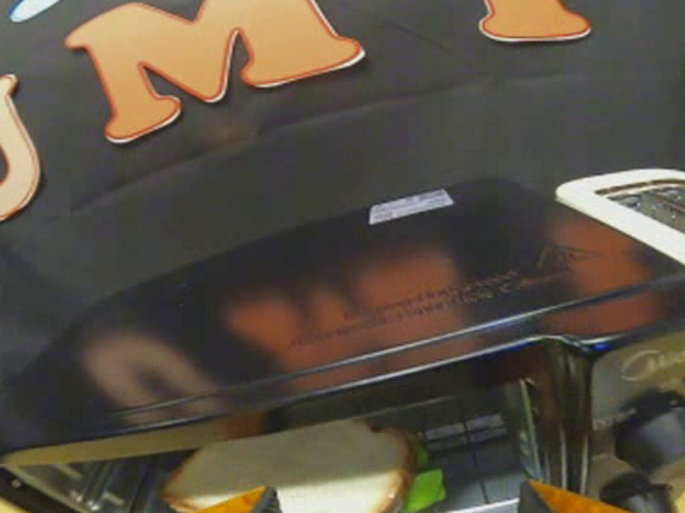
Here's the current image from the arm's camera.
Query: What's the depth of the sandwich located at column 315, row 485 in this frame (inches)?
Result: approx. 6.9 inches
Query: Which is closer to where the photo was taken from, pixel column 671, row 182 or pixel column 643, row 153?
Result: pixel column 671, row 182
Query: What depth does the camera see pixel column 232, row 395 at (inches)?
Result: approx. 5.1 inches
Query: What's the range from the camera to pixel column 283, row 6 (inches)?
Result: approx. 20.3 inches
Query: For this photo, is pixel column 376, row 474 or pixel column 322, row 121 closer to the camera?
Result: pixel column 376, row 474
